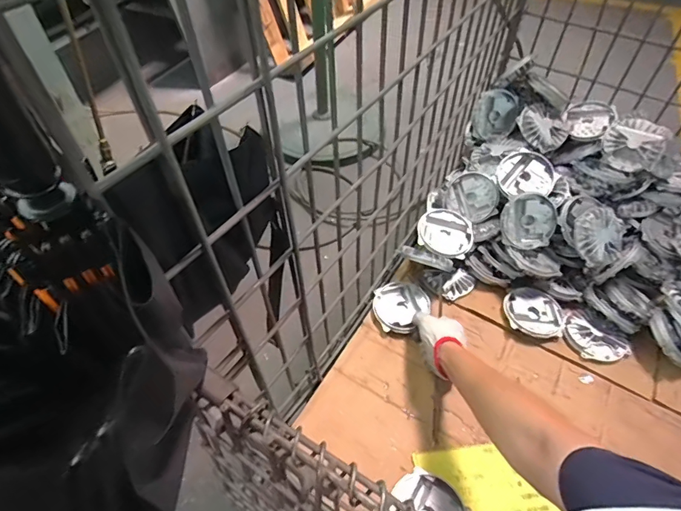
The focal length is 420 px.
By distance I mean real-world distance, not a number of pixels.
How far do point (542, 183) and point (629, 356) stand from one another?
34.8cm

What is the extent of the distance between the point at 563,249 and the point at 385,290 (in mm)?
363

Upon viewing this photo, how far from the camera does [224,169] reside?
34.4 centimetres

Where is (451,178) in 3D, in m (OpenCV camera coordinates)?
(0.256, -0.176, 0.968)

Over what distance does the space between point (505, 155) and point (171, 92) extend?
1284mm

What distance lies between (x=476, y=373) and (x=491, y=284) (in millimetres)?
310

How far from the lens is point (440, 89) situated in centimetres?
71.8

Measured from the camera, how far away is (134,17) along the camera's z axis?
1827 millimetres

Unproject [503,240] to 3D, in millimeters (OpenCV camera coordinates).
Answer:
(320, -29, 827)

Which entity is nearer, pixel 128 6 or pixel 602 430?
pixel 602 430

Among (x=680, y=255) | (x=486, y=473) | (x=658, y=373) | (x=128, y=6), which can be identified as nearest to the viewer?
(x=486, y=473)

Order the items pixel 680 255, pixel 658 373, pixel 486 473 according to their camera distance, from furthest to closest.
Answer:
pixel 680 255
pixel 658 373
pixel 486 473

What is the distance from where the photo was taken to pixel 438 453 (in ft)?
2.135

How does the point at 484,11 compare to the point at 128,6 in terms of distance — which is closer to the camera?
the point at 484,11

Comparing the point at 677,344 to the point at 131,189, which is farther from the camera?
the point at 677,344

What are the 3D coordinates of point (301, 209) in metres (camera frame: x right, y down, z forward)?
(-0.111, -0.131, 1.193)

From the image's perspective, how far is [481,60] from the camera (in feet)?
2.890

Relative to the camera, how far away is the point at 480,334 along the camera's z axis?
78.6 cm

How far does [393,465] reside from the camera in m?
0.644

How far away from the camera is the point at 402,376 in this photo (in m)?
0.743

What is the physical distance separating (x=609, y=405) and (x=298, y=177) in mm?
908

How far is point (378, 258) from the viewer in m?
0.794

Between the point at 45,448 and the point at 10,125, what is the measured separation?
260 mm
